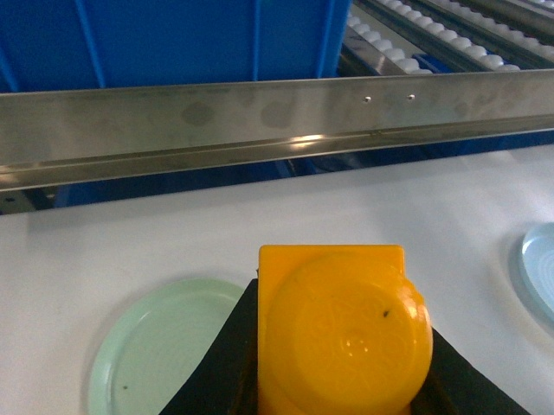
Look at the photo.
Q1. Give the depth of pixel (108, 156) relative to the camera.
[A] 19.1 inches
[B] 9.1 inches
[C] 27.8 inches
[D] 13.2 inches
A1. D

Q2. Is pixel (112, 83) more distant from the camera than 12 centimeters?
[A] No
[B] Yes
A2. B

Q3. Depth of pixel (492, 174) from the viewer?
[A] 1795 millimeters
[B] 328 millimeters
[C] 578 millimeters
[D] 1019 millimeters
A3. C

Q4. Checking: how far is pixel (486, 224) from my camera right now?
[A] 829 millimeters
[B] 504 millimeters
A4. B

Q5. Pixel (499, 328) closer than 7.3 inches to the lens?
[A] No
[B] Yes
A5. A

